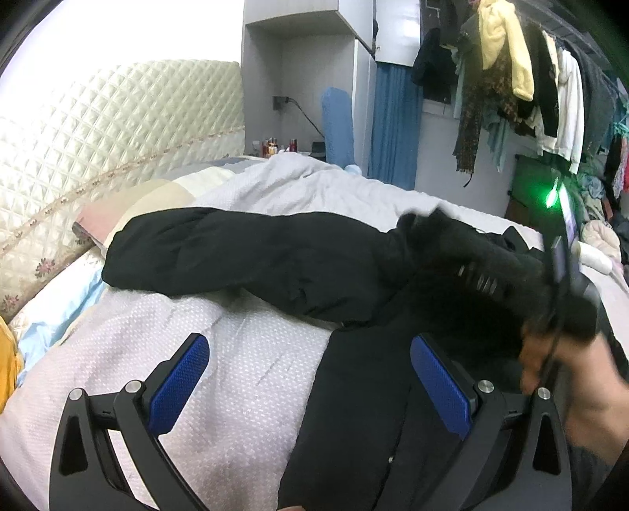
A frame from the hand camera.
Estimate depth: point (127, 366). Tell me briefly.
Estimated at 20.7 centimeters.
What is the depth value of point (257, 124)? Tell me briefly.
That's 111.5 centimeters.
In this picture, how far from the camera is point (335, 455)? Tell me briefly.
That's 15.2 centimeters.
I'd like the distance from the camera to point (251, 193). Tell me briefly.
It's 51.6 centimeters away.
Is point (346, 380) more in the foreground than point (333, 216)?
yes
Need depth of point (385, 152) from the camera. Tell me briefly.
Point (385, 152) sits about 182.9 centimeters away.
